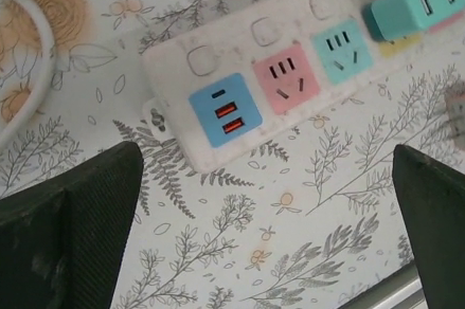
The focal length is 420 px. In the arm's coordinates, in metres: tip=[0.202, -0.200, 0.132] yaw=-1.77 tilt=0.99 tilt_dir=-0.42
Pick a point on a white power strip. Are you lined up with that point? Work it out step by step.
White power strip: at (225, 48)
Spot straight below the gripper: (216, 144)
Gap right in the image ≈ 0.004 m
Gap up in the image ≈ 0.055 m
Image right, in the arm's axes = (cos(yaw), sin(yaw)) = (cos(-1.77), sin(-1.77)) = (-0.198, -0.980)
Image up, in the arm's axes = (-sin(yaw), cos(yaw)) = (0.980, -0.198)
Move = gap right · image right + gap up · image up = 0.004 · (-0.198, -0.980) + 0.055 · (0.980, -0.198) = (0.053, -0.015) m
Target = tip + move = (0.202, -0.200) + (0.053, -0.015) = (0.255, -0.215) m
Length of the move = √(0.053² + (-0.015)²) = 0.055 m
Lined up (within 0.02 m)? 0.055 ≥ 0.02, so no
